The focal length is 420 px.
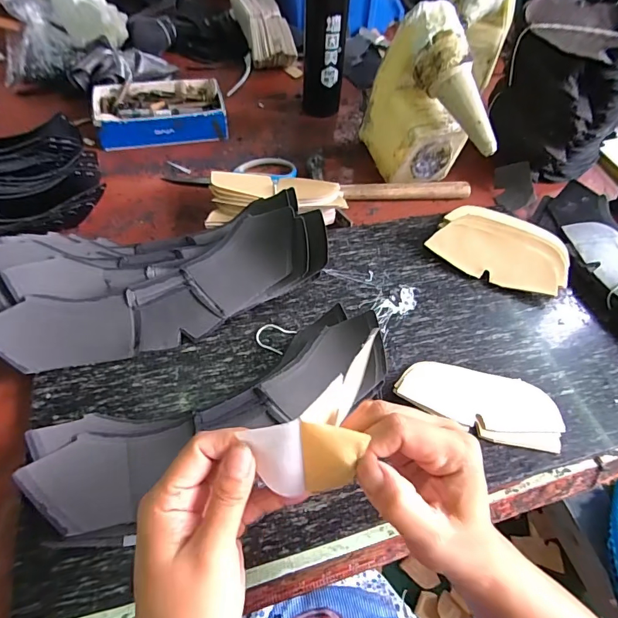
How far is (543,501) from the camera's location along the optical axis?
16.60 inches

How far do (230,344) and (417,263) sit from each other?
26.2cm

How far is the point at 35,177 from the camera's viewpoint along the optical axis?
500mm

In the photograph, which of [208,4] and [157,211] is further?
[208,4]

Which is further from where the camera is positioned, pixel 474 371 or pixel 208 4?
pixel 208 4

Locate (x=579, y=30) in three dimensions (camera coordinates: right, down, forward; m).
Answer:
(0.376, -0.386, 0.572)

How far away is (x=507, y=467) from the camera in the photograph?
1.304 feet

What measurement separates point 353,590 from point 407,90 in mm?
621

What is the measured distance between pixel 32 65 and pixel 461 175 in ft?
2.354

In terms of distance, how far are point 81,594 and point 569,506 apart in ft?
2.965

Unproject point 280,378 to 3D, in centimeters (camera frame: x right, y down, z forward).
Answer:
(-2.6, 6.7, 39.9)

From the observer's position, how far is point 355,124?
70.2cm

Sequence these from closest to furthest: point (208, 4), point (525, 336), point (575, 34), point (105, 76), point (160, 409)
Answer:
point (160, 409) → point (525, 336) → point (575, 34) → point (105, 76) → point (208, 4)

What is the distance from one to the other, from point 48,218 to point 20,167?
0.251 ft

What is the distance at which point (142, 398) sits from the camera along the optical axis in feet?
1.379

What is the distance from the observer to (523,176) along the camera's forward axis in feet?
2.041

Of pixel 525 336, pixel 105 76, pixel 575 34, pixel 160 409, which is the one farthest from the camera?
pixel 105 76

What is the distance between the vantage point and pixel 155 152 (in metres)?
0.632

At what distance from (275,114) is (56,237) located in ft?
1.347

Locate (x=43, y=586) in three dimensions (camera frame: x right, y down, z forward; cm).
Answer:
(-20.7, 21.7, 33.1)

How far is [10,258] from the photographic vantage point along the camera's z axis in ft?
1.370

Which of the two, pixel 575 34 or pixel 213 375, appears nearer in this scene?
pixel 213 375

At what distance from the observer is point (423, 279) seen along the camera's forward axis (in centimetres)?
52.6
